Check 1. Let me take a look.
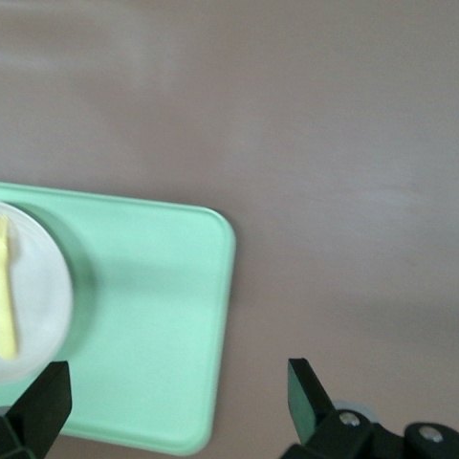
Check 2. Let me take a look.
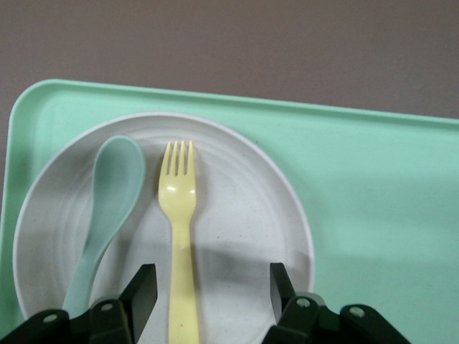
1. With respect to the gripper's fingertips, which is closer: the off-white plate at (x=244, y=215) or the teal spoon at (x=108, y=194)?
The off-white plate.
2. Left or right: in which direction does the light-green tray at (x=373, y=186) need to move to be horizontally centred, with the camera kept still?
Left.
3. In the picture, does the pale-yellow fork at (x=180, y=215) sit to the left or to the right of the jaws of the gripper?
Left.
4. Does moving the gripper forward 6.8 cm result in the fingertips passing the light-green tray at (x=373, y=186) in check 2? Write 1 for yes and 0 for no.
1
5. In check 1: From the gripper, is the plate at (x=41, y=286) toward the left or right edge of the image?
Left.
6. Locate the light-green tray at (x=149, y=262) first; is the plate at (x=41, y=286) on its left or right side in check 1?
Left.
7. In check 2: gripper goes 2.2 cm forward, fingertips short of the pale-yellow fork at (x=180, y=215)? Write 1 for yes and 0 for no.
1
